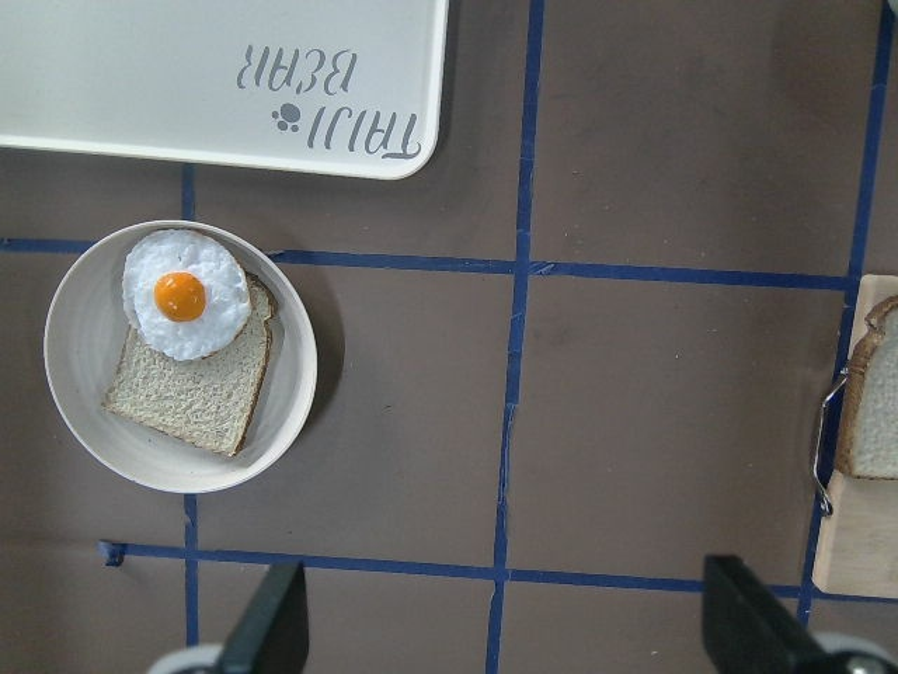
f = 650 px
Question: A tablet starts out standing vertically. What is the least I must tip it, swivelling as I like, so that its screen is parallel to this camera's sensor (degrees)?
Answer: 81

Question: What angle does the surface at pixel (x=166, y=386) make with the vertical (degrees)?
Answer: 89

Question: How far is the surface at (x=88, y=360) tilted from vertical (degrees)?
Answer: 60

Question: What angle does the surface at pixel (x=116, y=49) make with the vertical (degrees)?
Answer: 89

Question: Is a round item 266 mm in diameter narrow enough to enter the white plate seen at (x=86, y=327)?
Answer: No.

